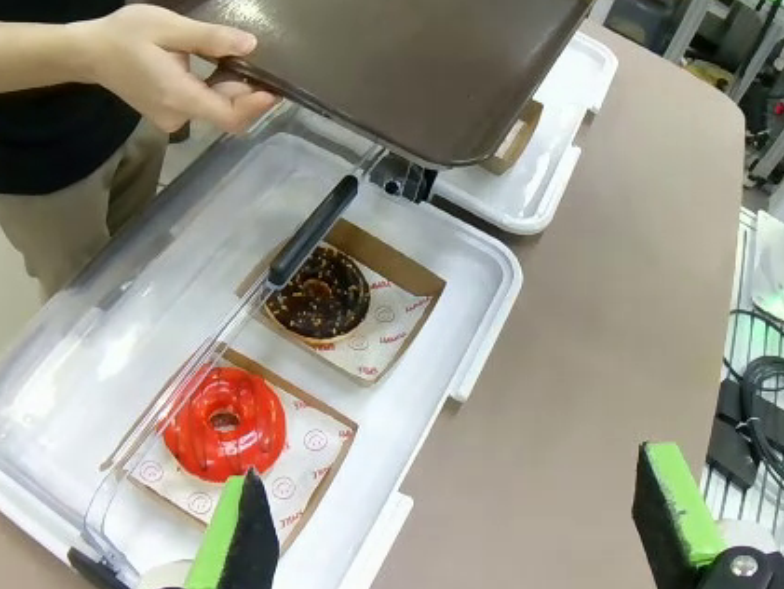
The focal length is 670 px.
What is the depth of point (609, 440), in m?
0.585
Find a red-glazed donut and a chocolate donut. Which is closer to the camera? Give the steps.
Red-glazed donut: pixel (226, 433), depth ≈ 47.6 cm
Chocolate donut: pixel (324, 299), depth ≈ 57.2 cm
Depths: 47.6 < 57.2
Closer: red-glazed donut
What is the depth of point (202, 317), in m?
0.563
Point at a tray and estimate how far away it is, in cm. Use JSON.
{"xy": [399, 25], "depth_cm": 54.4}
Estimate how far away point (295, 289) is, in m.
0.570
